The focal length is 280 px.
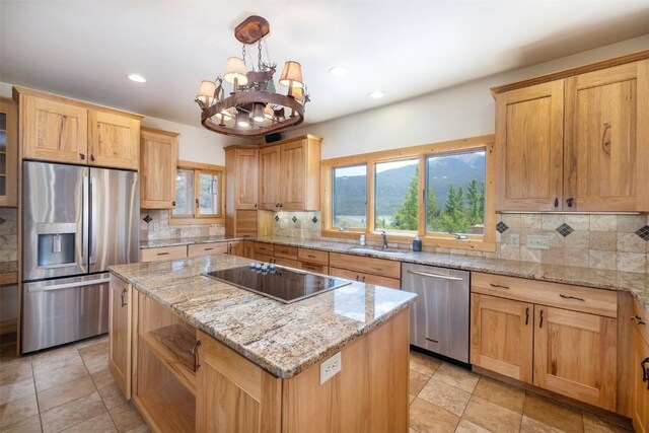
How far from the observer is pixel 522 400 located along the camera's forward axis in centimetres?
205

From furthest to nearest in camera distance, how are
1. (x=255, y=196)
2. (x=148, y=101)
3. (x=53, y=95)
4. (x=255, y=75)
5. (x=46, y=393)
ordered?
1. (x=255, y=196)
2. (x=148, y=101)
3. (x=53, y=95)
4. (x=46, y=393)
5. (x=255, y=75)

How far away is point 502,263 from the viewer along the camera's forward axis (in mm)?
2463

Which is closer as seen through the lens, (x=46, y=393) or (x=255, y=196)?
(x=46, y=393)

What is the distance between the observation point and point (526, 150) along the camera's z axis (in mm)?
2236

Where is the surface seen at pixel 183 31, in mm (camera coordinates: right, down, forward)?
(-1022, -1333, 2029)

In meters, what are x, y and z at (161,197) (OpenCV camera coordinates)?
(-2.16, -0.26, 3.73)

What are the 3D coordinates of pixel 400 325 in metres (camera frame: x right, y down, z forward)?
(0.38, 0.54, 1.41)

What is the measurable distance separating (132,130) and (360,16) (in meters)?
2.77

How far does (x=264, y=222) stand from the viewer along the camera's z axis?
4.77 m

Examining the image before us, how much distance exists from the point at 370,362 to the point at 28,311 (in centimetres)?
318

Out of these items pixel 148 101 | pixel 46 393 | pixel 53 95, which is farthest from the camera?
pixel 148 101

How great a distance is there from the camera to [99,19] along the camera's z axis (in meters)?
1.90

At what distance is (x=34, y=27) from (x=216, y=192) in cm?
288

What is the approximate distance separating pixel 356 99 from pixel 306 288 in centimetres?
249

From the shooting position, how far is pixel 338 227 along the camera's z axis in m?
4.11

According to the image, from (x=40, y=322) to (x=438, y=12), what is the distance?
13.7 feet

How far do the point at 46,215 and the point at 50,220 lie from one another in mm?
54

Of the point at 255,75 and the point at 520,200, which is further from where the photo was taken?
the point at 520,200

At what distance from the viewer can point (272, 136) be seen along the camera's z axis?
4.62 metres

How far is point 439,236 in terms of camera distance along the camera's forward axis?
3119 millimetres

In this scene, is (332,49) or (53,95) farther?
(53,95)

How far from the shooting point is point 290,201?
13.7ft
